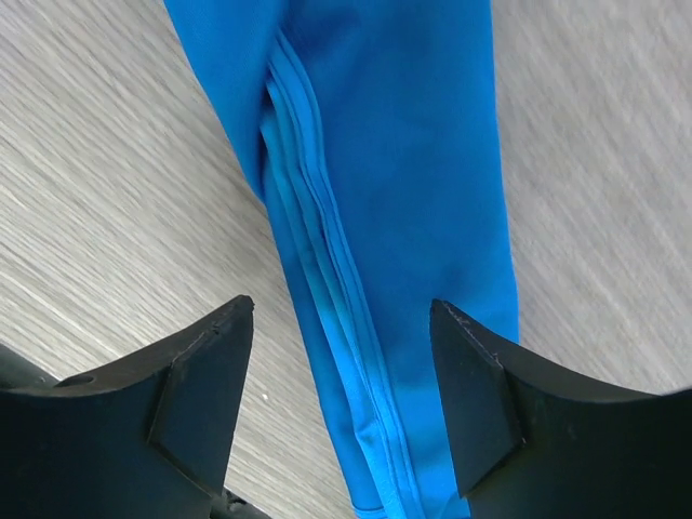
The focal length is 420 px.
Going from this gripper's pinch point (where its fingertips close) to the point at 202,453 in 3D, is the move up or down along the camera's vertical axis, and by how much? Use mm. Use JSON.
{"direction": "down", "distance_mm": 29}

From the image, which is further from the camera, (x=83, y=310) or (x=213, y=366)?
(x=83, y=310)

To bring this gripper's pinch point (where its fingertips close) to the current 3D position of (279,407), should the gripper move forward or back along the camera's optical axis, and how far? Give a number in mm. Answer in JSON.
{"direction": "forward", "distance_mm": 44}

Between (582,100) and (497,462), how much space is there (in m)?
0.123

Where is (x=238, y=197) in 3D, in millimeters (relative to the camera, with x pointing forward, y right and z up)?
(153, -39, 22)

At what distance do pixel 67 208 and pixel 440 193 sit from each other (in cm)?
13.3

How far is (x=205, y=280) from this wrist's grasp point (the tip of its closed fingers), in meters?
0.056

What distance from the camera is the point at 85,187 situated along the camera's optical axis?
5.86 inches

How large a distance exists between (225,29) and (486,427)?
116 mm

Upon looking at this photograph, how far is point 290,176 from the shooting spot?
13.0cm

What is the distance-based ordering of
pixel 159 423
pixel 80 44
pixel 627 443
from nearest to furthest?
pixel 627 443, pixel 159 423, pixel 80 44

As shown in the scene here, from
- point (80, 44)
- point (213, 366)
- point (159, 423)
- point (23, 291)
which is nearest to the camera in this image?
point (159, 423)

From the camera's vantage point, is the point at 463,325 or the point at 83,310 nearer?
the point at 463,325

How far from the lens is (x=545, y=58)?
0.454 feet

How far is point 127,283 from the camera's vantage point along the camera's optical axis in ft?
0.540

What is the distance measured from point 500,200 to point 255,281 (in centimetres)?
9.6

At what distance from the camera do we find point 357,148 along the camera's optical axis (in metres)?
0.133

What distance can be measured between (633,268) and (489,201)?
0.252 feet

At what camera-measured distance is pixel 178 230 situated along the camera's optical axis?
15.7 cm

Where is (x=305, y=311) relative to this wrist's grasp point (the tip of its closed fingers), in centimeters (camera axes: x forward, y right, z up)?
(0.6, -1.3, -0.1)

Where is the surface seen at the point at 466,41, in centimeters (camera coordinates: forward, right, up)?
(12.6, 3.6, 6.5)

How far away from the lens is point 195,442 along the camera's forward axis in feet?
0.315

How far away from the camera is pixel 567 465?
6.1cm

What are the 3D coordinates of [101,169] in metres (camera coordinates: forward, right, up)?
(0.147, -0.086, 0.031)

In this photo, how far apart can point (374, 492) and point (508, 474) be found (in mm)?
135

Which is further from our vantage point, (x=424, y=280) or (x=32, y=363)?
(x=32, y=363)

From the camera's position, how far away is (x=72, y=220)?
0.503ft
